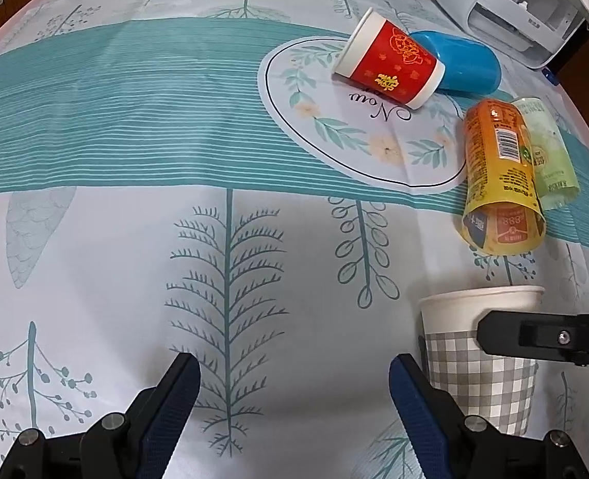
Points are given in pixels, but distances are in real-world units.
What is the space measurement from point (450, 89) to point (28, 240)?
385 millimetres

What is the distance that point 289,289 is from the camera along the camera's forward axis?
0.169m

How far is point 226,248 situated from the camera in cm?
17.0

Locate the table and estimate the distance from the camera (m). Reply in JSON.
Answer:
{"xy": [87, 236], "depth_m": 0.157}

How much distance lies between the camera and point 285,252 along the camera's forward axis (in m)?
0.178

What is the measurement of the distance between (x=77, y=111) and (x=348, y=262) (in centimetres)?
23.5

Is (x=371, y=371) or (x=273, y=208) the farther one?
(x=273, y=208)

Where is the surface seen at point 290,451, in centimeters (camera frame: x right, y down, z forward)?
(-0.2, 10.5, 13.3)

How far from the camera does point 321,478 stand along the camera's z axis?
129 millimetres

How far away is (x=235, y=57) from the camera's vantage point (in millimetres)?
245

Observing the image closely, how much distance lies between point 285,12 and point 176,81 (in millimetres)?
181

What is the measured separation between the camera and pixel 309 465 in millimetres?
131

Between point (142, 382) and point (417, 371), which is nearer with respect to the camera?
point (417, 371)

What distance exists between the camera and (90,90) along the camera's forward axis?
20.5 centimetres

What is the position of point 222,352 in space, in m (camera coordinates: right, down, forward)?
(-0.036, 0.056, 0.148)

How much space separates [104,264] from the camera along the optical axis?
0.153 m

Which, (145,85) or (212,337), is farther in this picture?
(145,85)

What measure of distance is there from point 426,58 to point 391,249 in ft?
0.529
